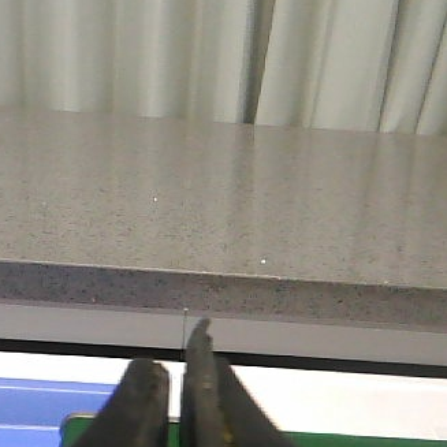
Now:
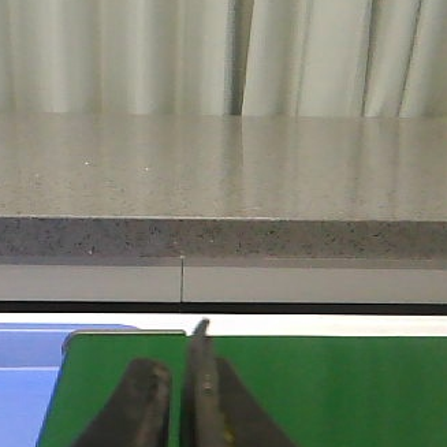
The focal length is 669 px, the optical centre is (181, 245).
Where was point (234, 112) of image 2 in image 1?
[247, 120]
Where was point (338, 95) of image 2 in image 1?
[354, 110]
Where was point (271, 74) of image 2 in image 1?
[287, 85]
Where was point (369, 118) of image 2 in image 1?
[385, 134]
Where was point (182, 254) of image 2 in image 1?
[186, 307]
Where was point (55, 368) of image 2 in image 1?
[52, 428]
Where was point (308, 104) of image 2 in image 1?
[324, 114]
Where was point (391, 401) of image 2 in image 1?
out of view
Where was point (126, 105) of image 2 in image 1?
[138, 109]
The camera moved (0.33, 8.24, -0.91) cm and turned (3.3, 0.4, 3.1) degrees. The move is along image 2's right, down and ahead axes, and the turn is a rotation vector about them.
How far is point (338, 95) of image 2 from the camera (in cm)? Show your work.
Same point in image 1: (354, 110)
Lens distortion: small
Corrected for the turn = (354, 110) rotated by (-3.3, -0.4, -3.1) degrees = (341, 141)
Parallax in y = 141 - 95 = 46 px
Pixels from centre = 141 - 245 = -104 px
Depth = (focal length * move down - pixels from centre * move ahead) / parallax = (669 * 8.24 - (-104) * (-0.91)) / 46 = (5512.56 - 94.64) / 46 = 5417.92 / 46 = 117.8 cm
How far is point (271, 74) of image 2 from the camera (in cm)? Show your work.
Same point in image 1: (287, 85)
Lens distortion: small
Corrected for the turn = (287, 85) rotated by (-3.3, -0.4, -3.1) degrees = (273, 120)
Parallax in y = 120 - 74 = 46 px
Pixels from centre = 120 - 245 = -125 px
Depth = (focal length * move down - pixels from centre * move ahead) / parallax = (669 * 8.24 - (-125) * (-0.91)) / 46 = (5512.56 - 113.75) / 46 = 5398.81 / 46 = 117.4 cm
